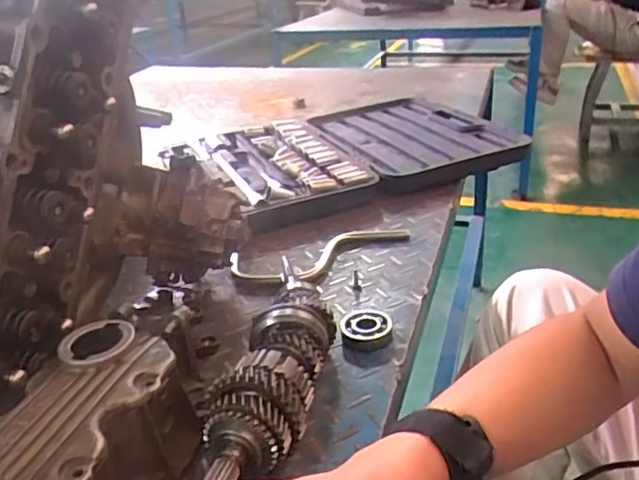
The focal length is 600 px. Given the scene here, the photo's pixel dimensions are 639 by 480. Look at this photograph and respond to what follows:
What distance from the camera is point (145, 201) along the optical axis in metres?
0.71

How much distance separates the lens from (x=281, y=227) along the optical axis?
860mm

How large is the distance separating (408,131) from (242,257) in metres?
0.49

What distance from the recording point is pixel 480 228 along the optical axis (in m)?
1.86

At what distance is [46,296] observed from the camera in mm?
504

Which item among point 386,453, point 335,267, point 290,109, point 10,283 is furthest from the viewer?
point 290,109

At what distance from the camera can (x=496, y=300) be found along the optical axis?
2.345 feet

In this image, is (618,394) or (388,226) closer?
(618,394)

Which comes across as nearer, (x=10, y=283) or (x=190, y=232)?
(x=10, y=283)

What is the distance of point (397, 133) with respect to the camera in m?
1.13

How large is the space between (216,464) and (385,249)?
0.43 metres

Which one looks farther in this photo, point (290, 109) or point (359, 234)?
point (290, 109)

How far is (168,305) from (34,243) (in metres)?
0.25

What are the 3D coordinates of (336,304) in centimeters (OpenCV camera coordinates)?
(2.0, 7.2, 67.2)

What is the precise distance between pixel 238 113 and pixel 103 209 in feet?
3.02

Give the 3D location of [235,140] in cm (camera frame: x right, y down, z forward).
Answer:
(-15.9, -18.7, 113.2)

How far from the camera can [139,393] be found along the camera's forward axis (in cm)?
42.5

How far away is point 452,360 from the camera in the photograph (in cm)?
131.6

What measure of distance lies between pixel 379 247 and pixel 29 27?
1.605ft

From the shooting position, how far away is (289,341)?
0.51m

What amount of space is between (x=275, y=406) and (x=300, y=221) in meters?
0.47

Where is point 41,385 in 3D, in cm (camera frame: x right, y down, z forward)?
(-20.0, 10.5, 42.9)

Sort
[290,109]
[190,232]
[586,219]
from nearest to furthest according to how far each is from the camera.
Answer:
[190,232]
[290,109]
[586,219]
